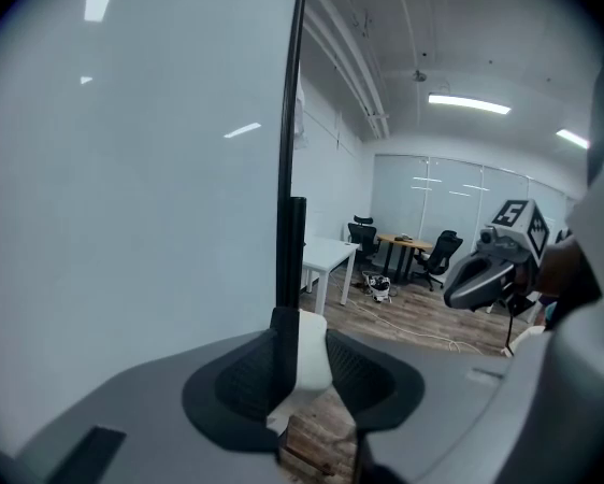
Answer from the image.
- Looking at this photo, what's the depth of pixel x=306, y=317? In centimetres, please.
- 10.8 centimetres
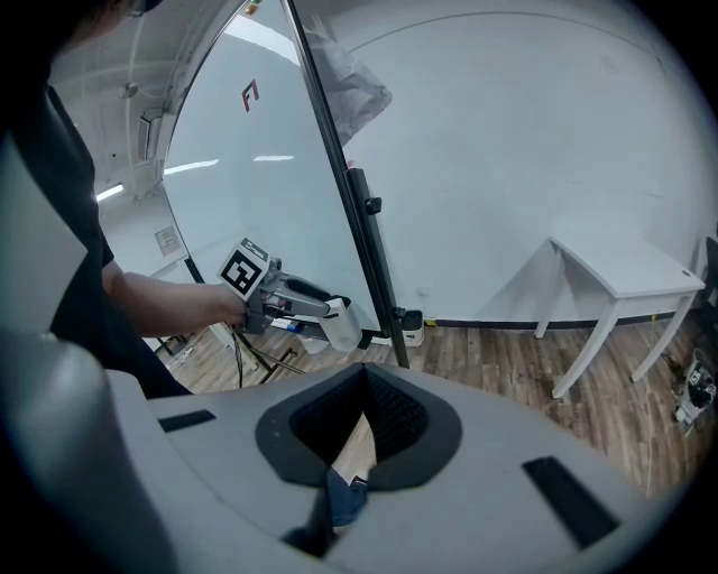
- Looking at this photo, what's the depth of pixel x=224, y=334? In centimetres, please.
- 130.7 centimetres
